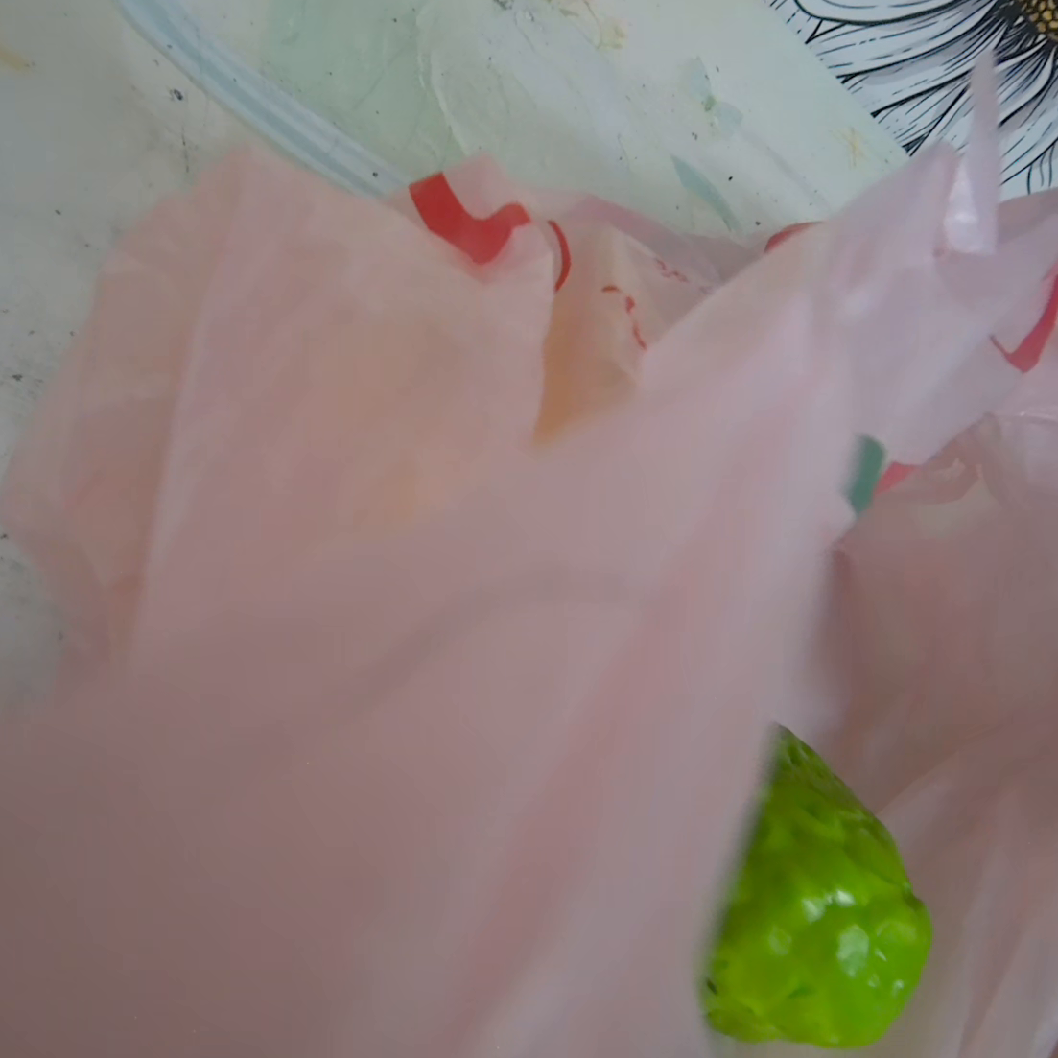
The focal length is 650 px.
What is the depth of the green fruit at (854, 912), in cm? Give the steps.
Physical size ≈ 4.7 cm
Edges: (737, 876), (930, 935)
Size in the image = sqrt((930 - 737)^2 + (935 - 876)^2) = 202 px
Depth = focal length * physical size / size in the image = 650 * 4.7 / 202 = 15.1 cm
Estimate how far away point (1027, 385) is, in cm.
20.1
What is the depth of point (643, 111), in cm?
30.7
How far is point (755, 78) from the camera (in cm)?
37.5
